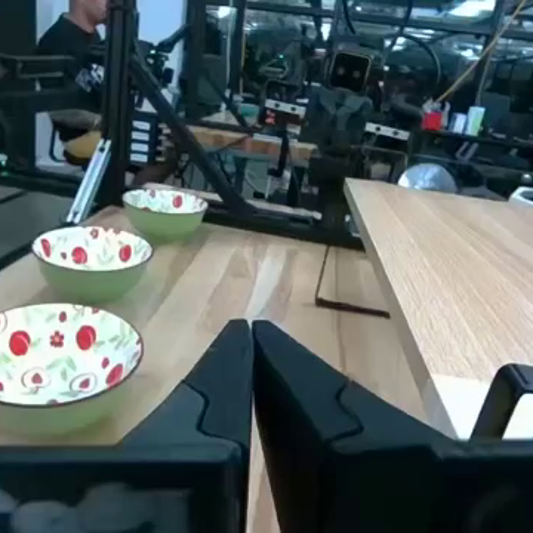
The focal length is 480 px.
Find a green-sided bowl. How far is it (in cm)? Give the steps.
Pixel: (169, 215)
Opposite edges: (128, 216), (202, 216)
Apparent size = 202 − 128 = 74 px
True size ≈ 9.9 cm
Depth = focal length × true size / apparent size = 480 × 9.9 / 74 = 64.2 cm
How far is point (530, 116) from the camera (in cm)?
421.6
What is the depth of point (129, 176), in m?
0.831
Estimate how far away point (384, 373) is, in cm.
43.9
